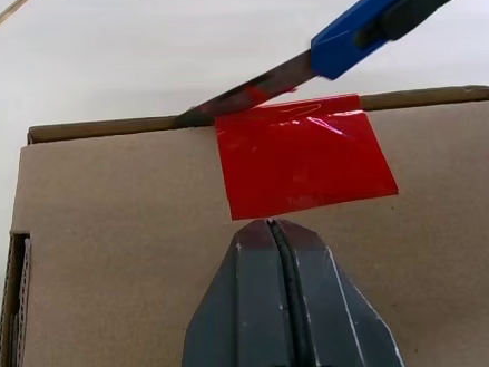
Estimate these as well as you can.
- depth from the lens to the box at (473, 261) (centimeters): 10.8
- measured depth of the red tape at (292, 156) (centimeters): 12.0
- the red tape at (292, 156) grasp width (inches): 1.8
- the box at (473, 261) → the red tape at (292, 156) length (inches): 2.1
